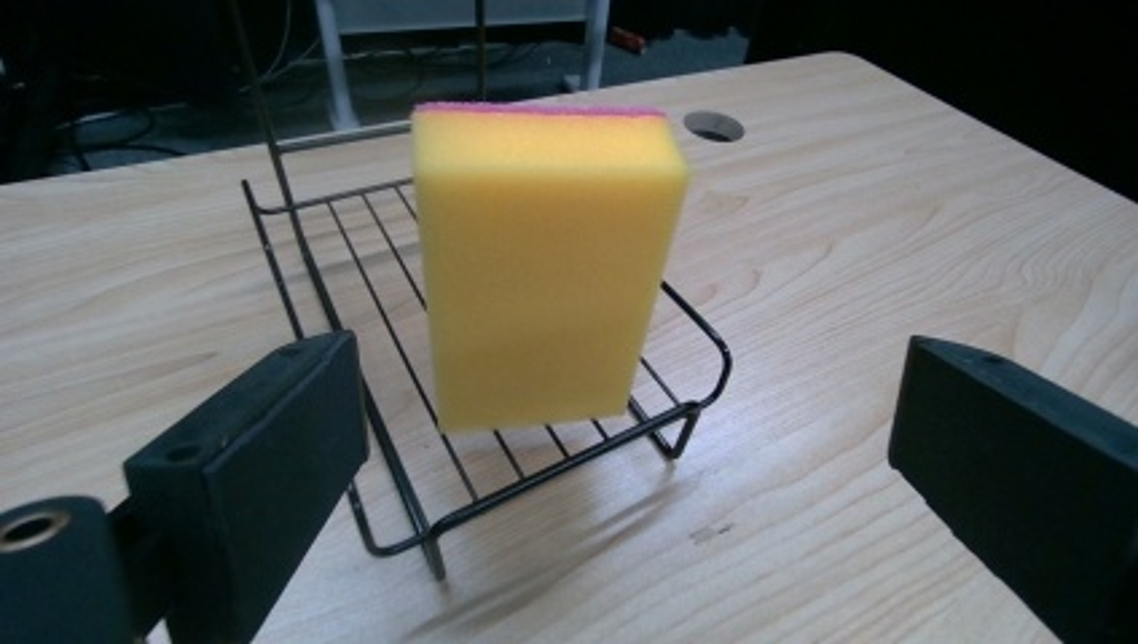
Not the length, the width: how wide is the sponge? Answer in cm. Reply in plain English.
To fit around the sponge, the fingers should spread 6.8 cm.
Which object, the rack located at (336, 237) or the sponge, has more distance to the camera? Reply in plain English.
Of the rack located at (336, 237) and the sponge, the camera is farther from the rack.
